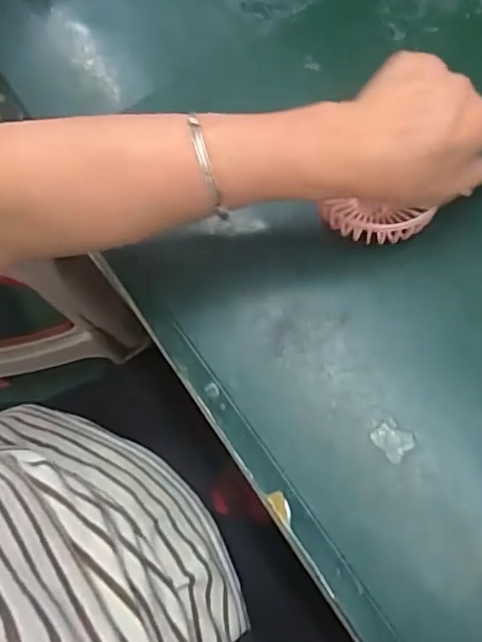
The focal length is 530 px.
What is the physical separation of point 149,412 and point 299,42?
38.4cm

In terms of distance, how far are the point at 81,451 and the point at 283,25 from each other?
37.1 cm

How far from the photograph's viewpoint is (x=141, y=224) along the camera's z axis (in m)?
0.305

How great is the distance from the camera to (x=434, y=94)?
26.4 centimetres

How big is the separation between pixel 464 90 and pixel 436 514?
23.8 cm

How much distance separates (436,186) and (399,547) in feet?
0.675

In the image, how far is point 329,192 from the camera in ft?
0.922

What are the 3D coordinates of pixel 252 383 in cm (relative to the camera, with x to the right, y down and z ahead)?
(1.3, 3.7, 33.5)

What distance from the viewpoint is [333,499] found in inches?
11.99

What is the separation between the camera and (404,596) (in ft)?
0.929

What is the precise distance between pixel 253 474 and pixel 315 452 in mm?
38

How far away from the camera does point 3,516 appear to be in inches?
10.18

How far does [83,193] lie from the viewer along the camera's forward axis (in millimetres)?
293

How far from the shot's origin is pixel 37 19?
49.0 centimetres

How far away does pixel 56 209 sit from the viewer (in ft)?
0.969

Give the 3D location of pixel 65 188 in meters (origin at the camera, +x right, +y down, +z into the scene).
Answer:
(-0.085, -0.071, 0.292)

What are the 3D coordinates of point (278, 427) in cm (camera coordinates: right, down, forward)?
(2.8, 6.3, 32.4)
